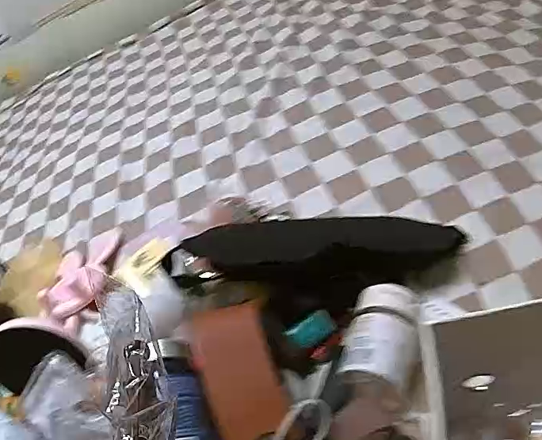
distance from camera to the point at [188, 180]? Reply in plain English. Looks like 0.571 m.
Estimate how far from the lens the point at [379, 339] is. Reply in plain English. Somewhere near 0.314 m.
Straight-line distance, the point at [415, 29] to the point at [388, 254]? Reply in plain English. Roughly 0.460 m.
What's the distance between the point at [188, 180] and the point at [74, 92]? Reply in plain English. Just about 0.490 m.
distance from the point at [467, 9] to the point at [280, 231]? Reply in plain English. 0.563 m or so.
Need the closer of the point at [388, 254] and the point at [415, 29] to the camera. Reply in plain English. Pretty sure it's the point at [388, 254].
